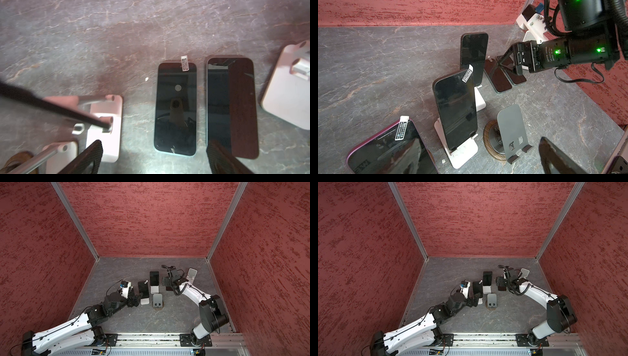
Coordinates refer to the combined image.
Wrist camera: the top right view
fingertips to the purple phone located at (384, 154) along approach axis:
1.3 in
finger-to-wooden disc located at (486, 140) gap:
9.1 in
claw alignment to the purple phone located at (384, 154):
Left 4.7 in and down 2.5 in
